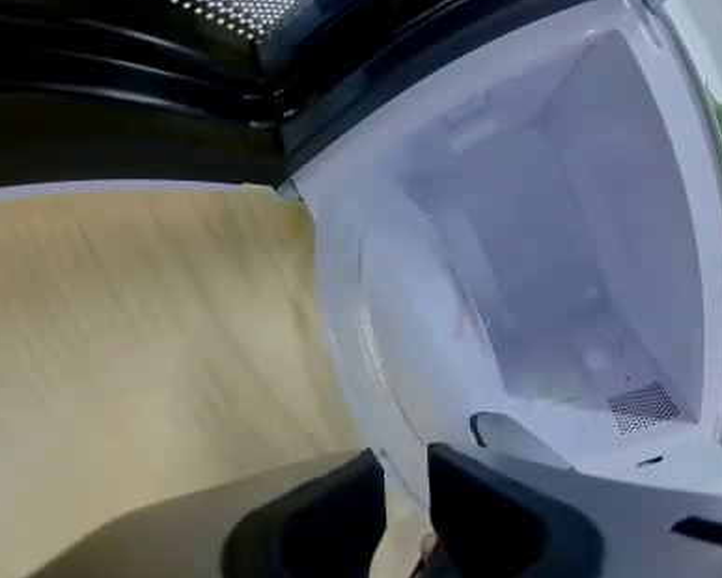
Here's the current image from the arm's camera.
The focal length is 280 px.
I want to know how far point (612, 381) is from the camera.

21.3 cm from the camera.

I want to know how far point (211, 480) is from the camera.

9.8 cm from the camera.

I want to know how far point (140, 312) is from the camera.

10.4 cm from the camera.

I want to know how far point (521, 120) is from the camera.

29.4 cm from the camera.

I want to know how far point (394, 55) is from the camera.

9.9 cm from the camera.

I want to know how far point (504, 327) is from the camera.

42.6 cm from the camera.

